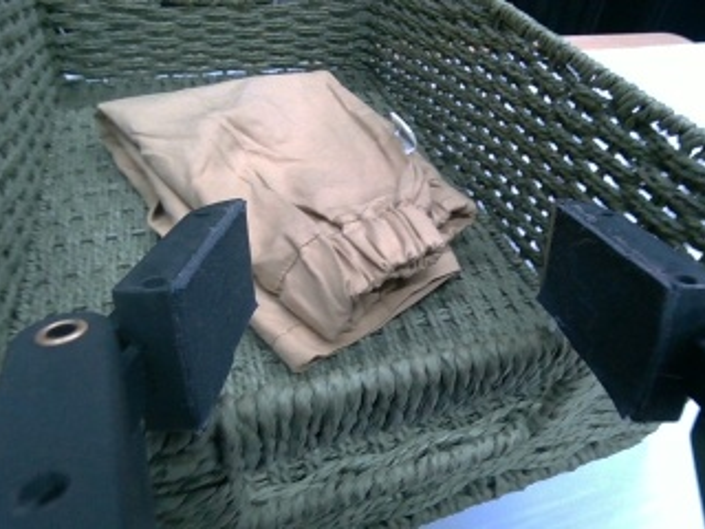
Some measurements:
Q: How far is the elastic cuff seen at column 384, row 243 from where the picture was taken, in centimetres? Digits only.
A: 21.3
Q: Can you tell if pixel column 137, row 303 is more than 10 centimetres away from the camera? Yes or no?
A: no
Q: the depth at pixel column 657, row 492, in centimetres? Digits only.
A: 18.8
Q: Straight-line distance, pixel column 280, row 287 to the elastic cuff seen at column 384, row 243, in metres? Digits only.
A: 0.051
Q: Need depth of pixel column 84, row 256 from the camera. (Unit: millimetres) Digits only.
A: 250
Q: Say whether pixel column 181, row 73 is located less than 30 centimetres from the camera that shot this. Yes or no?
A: no
